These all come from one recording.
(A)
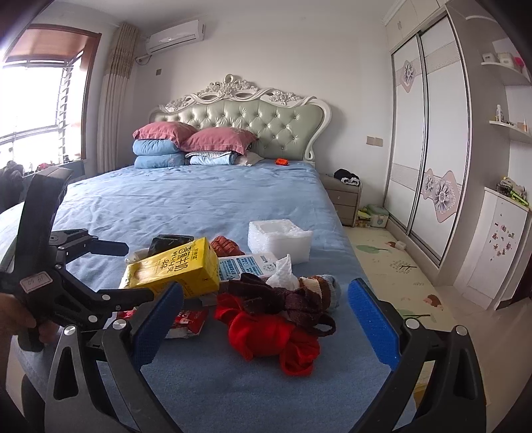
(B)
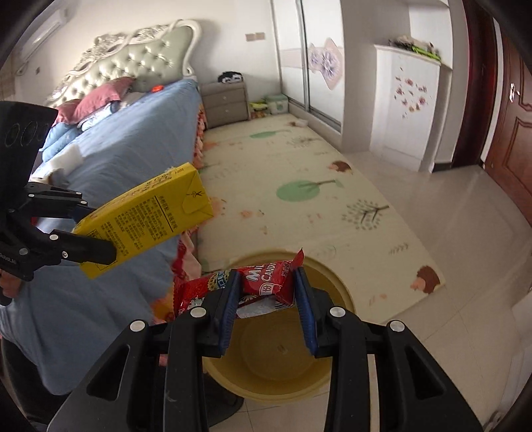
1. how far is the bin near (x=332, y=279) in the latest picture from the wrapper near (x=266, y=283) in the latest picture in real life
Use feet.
1 ft
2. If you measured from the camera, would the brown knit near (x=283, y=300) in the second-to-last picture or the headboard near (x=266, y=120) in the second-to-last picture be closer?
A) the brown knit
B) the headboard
A)
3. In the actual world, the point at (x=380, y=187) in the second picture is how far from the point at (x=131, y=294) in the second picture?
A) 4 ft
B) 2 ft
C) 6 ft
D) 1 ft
A)
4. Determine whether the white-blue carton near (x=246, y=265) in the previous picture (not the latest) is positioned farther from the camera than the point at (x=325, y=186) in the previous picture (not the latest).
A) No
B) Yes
A)
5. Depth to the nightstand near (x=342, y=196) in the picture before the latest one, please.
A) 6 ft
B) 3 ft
A)
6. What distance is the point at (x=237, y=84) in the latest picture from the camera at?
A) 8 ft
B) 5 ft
B)
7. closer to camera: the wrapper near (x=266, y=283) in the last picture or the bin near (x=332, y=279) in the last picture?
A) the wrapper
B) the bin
A)
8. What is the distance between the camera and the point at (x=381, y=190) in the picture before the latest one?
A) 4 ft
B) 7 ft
B)
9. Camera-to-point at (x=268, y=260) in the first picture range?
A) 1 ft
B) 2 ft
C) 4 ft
A)
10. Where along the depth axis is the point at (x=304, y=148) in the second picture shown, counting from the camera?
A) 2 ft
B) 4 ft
B)
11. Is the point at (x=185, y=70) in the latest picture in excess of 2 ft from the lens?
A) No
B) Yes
B)
